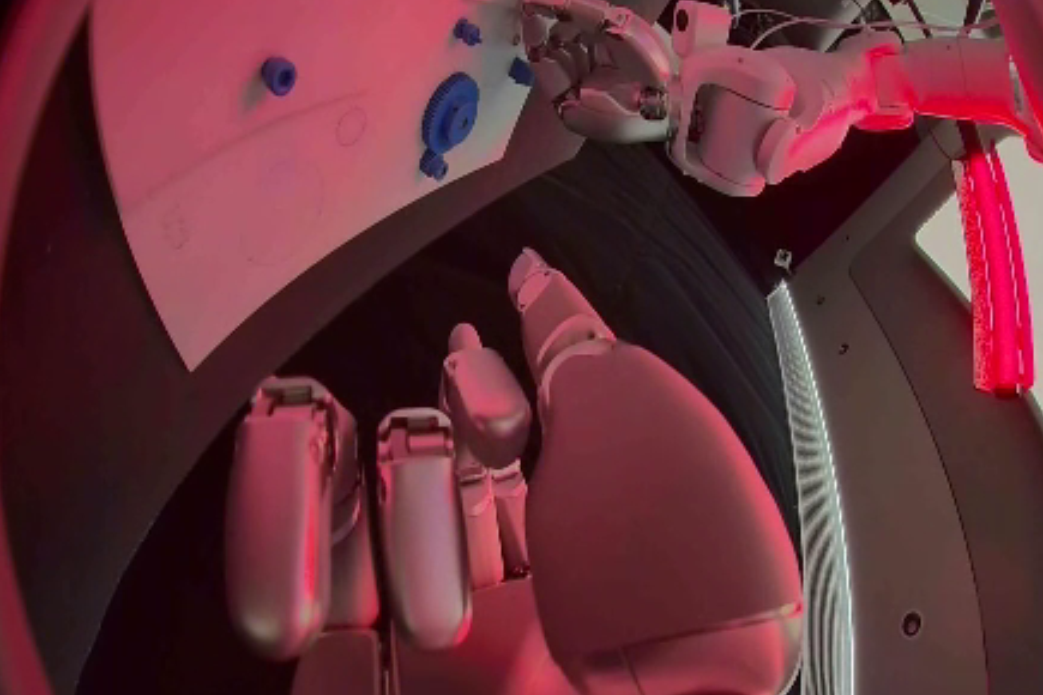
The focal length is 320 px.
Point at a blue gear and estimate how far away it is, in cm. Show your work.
Position in the image: (449, 118)
Edges: (433, 148), (469, 78)
Size in pixels = √((469 - 433)² + (148 - 78)²) = 79 px
Physical size ≈ 5.6 cm
Distance = focal length · physical size / size in pixels = 320 · 5.6 / 79 = 22.7 cm
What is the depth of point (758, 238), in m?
2.45
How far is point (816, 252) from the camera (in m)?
2.40
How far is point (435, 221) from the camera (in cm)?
36.6
